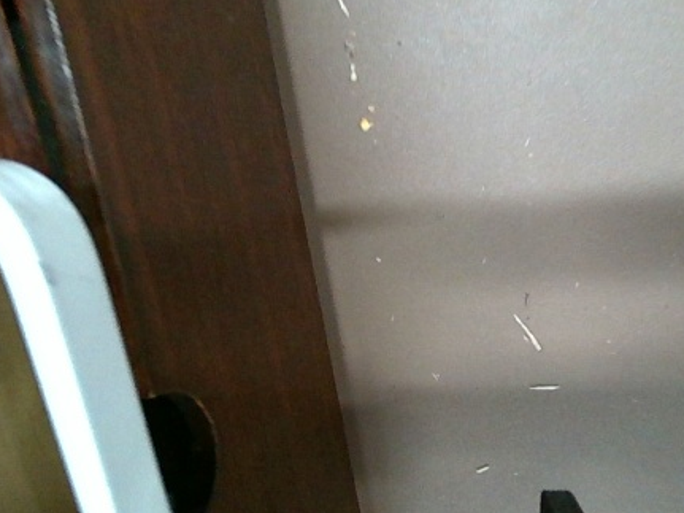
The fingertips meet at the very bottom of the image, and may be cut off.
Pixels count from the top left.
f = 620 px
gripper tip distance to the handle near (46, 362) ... 0.094m
